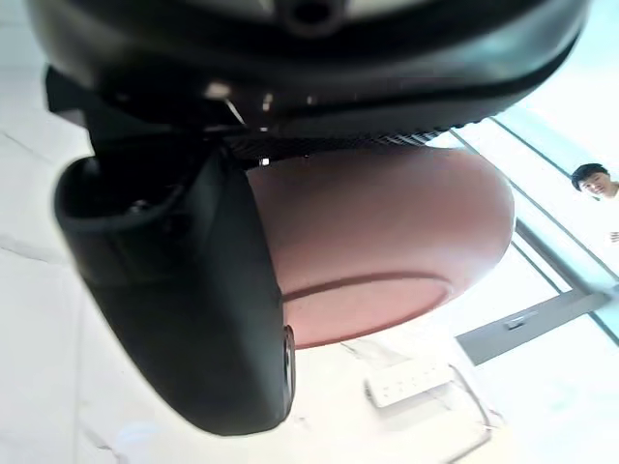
Depth comparison between the plate at (387, 242) and pixel (311, 330): which is farther? pixel (311, 330)
Please tell me the depth of pixel (398, 139) as seen from the camera. (Unit: cm) Digits only. 8.1
Answer this for the image: pixel (345, 406) closer to the camera than pixel (382, 300)? Answer yes or no. no
Compute the depth of pixel (297, 189) in camera coordinates. (Unit: cm) Digits only. 8.0
